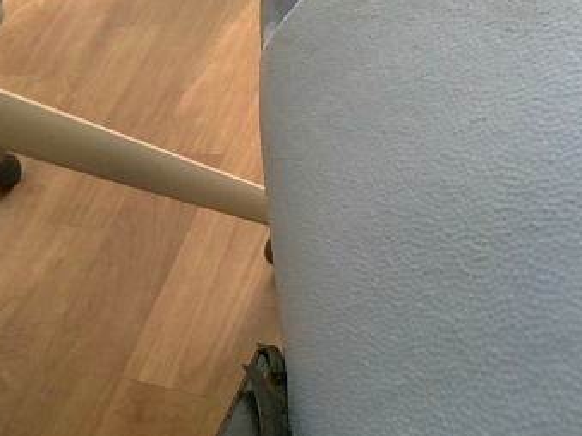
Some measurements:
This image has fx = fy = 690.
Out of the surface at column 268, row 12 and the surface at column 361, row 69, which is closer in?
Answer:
the surface at column 361, row 69
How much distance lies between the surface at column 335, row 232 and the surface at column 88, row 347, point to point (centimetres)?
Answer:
approx. 73.7 cm
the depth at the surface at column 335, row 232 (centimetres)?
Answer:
approx. 7.6 cm
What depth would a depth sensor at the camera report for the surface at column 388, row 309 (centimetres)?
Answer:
approx. 6.9 cm
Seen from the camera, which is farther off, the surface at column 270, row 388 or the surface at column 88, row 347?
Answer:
the surface at column 88, row 347
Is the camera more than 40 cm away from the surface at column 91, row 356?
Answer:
yes
